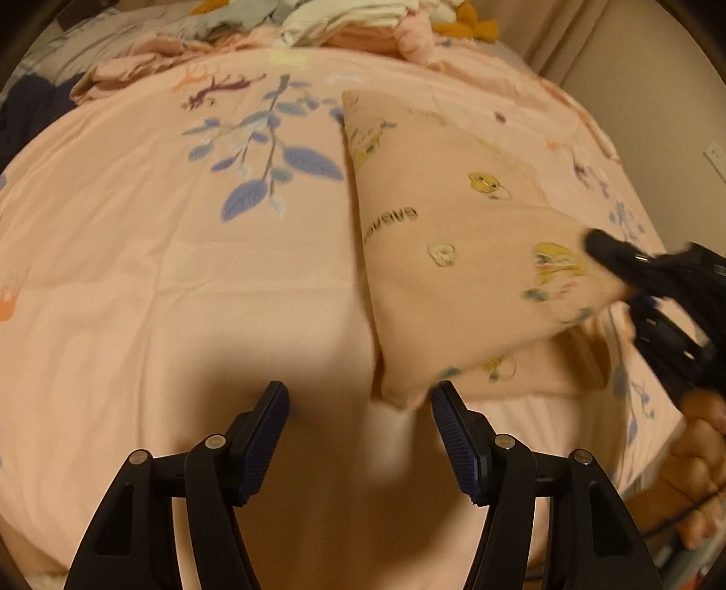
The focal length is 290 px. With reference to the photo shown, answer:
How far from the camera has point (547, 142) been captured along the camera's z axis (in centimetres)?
37.7

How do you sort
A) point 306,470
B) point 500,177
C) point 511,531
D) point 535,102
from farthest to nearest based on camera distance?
point 535,102 → point 500,177 → point 306,470 → point 511,531

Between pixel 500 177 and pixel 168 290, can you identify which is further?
pixel 500 177

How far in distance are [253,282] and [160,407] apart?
7.6cm

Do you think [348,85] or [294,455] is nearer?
[294,455]

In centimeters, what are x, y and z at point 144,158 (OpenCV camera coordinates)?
(-18.7, -12.1, 17.0)

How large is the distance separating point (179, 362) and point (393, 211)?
0.414 ft

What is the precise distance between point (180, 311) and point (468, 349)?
13.3cm

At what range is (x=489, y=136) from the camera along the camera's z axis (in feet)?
0.993

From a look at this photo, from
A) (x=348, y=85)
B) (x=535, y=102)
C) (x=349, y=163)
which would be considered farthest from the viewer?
(x=535, y=102)

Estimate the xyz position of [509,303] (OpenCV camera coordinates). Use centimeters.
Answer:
(6.2, 0.3, 10.9)

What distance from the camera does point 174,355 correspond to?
10.9 centimetres

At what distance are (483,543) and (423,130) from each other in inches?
8.27

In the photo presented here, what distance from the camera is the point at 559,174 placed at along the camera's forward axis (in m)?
0.317

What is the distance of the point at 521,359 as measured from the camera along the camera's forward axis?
0.133 meters

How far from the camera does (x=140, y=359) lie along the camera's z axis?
0.103 m

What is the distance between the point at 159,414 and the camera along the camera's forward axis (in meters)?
0.094

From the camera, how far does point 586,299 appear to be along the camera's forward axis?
101 mm

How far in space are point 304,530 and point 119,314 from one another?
140 mm

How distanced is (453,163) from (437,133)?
36 mm

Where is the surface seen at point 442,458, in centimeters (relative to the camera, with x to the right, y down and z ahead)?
(3.8, 7.6, 11.3)

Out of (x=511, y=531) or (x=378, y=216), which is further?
(x=378, y=216)

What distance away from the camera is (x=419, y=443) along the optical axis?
115 mm
